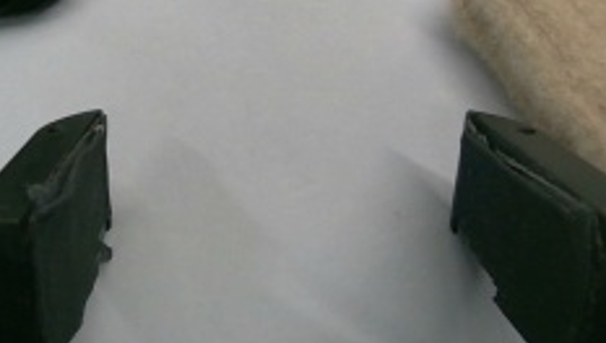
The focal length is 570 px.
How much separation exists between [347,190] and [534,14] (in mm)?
52

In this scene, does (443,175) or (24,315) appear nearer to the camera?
(24,315)

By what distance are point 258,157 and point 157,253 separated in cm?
2.9

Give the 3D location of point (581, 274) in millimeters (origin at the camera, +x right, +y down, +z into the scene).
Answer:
(31, 11, 70)

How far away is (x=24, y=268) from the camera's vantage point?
2.41 inches

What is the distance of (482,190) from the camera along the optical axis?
9.0cm

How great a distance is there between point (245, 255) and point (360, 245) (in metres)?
0.022

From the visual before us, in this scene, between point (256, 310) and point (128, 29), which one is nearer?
point (256, 310)

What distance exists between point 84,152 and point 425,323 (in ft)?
0.226

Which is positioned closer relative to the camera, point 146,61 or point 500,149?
point 500,149

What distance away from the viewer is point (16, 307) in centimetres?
6.2

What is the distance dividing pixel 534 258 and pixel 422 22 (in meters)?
0.075

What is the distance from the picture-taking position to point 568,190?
7.4 cm

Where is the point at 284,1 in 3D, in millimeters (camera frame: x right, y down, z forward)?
(-5, -42, 136)

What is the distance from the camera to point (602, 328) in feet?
0.232

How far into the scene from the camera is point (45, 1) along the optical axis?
125mm

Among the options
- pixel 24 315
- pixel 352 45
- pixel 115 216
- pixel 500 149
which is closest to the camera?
pixel 24 315

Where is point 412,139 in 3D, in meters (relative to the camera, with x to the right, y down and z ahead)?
(0.023, -0.007, 0.124)

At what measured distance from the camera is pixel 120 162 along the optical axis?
116 millimetres

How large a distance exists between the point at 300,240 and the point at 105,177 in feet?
0.135

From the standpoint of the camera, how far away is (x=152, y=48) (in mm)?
127

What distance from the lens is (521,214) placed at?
81 millimetres

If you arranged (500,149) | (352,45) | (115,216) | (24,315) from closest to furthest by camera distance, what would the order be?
(24,315), (500,149), (115,216), (352,45)
